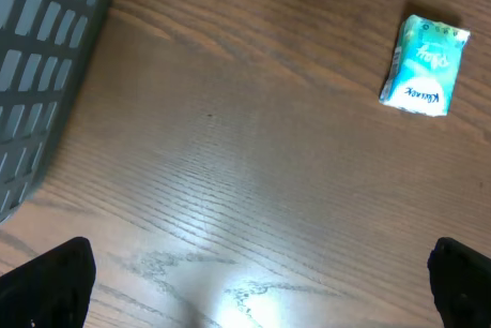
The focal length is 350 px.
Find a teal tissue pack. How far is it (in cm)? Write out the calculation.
Pixel: (428, 54)
Endpoints: (411, 112), (437, 22)
Apparent size = √((437 - 411)² + (112 - 22)²) = 94 px
Physical size ≈ 7.5 cm
Distance = focal length · physical size / apparent size = 350 · 7.5 / 94 = 27.9 cm
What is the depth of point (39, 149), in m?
0.29
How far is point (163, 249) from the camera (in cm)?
33.9
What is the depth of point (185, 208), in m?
0.33
